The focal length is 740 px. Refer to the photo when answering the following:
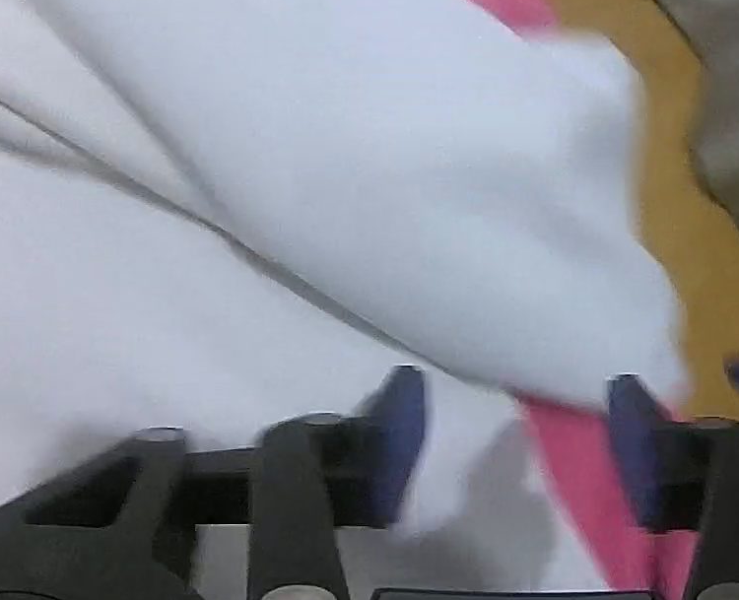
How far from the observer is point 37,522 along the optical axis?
0.261 ft

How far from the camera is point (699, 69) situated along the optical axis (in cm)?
101.5

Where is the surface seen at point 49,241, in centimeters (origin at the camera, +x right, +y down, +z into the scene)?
(-7.6, -1.2, 16.5)

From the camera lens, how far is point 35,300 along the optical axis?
6.37 inches

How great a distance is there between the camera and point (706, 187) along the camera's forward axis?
983 mm

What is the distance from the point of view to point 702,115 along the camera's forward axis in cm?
99.0

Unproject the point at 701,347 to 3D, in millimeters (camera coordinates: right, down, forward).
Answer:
(445, 71, 942)

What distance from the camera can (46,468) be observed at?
0.159 meters

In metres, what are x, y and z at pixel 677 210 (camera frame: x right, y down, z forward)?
(0.418, -0.120, 0.952)

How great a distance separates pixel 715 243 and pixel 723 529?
1020 mm

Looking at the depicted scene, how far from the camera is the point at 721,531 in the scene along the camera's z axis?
0.224 ft

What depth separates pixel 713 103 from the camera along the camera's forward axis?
3.207ft

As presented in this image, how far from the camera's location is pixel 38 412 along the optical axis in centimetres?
16.0
